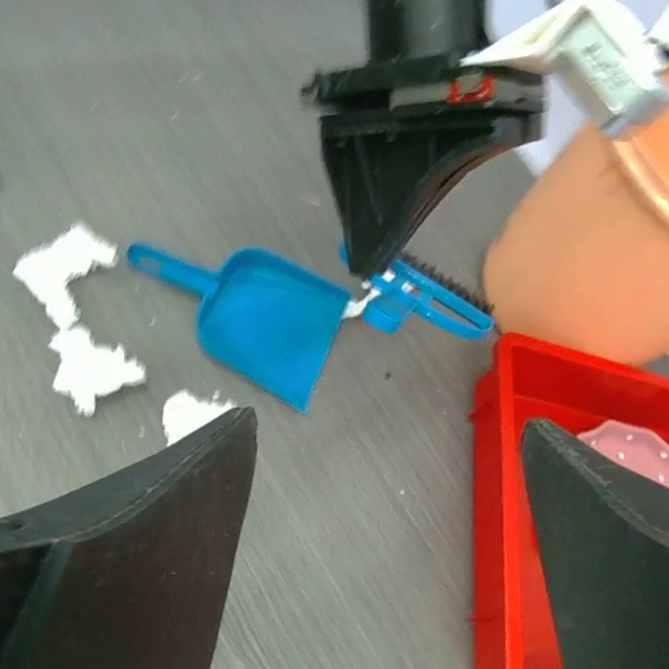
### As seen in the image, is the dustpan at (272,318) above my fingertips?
yes

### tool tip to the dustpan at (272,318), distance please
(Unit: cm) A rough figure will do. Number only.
38

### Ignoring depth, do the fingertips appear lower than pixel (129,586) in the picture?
no

